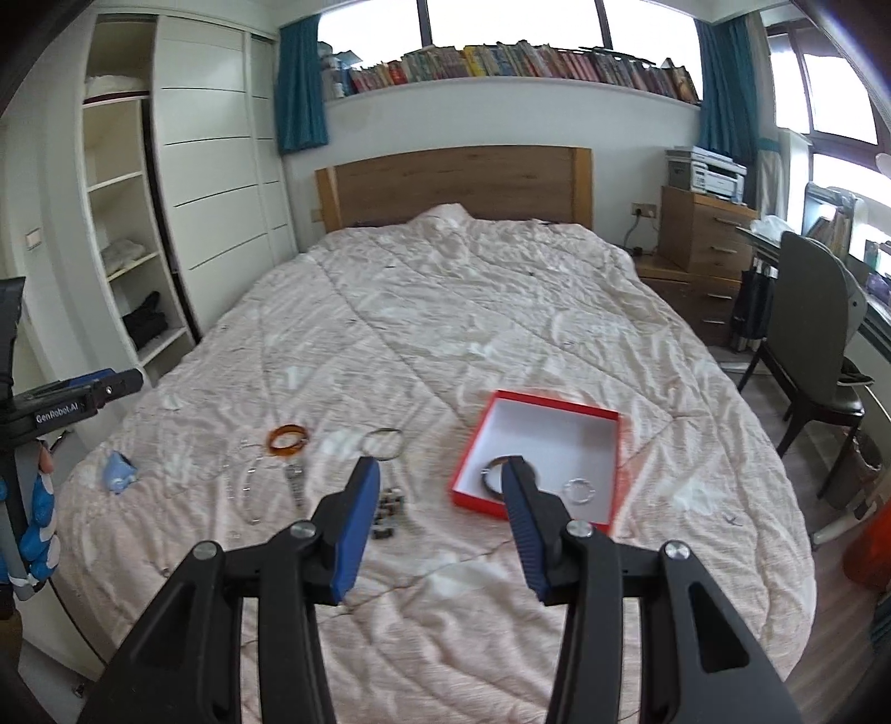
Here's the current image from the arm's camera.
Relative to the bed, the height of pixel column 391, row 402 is 0.0 centimetres.
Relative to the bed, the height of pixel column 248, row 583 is 30.7 centimetres.
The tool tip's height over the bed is 27.2 centimetres.
